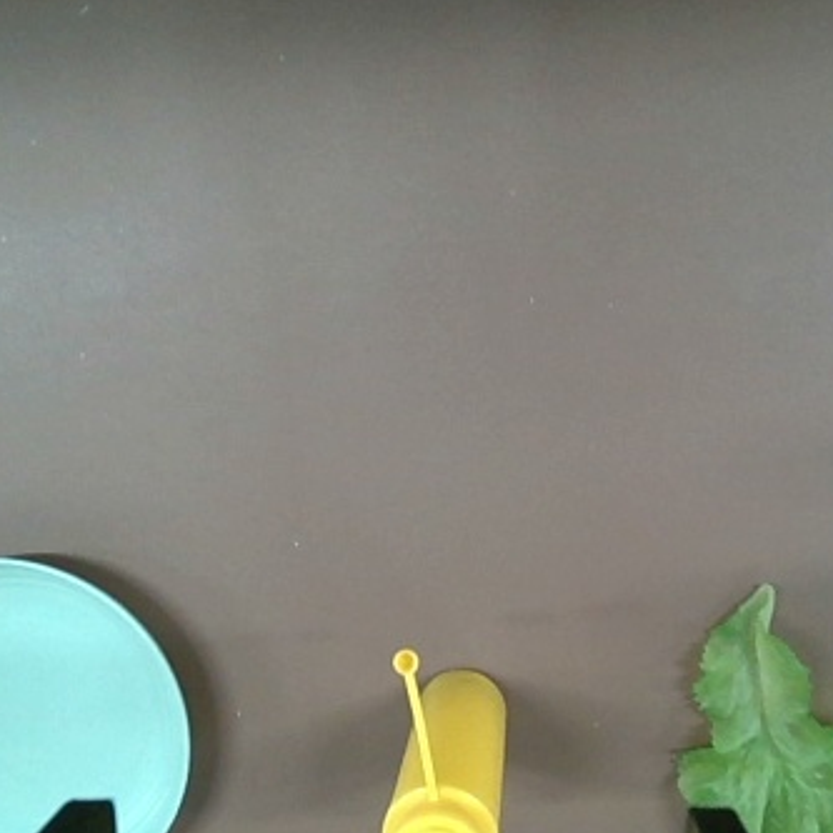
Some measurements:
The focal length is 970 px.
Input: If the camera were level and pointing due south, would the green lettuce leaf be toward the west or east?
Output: west
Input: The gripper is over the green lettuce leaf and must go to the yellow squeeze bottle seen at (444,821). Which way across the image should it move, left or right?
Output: left
